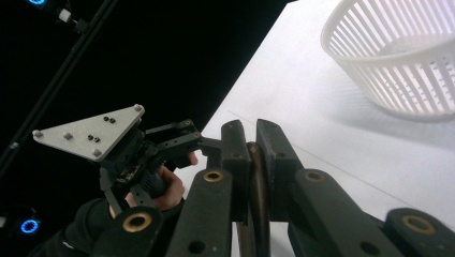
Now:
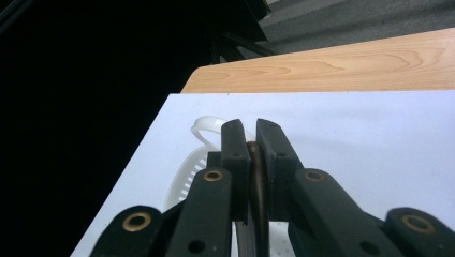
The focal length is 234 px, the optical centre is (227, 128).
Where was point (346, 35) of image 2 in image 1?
out of view
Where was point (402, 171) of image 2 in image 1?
out of view
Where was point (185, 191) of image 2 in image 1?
[336, 33]
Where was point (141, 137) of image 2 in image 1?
[238, 73]
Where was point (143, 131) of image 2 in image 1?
[240, 67]
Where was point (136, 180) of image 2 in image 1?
[257, 76]
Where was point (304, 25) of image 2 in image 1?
out of view
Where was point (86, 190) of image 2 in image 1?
[192, 114]
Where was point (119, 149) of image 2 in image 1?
[219, 82]
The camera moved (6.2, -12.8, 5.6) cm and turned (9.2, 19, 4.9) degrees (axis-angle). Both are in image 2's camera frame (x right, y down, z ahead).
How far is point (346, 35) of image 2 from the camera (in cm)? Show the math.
In image 1: out of view, so can't triangulate
Estimated depth ≈ 117.0 cm
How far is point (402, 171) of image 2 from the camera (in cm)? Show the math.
In image 1: out of view, so can't triangulate
Estimated depth ≈ 19.6 cm
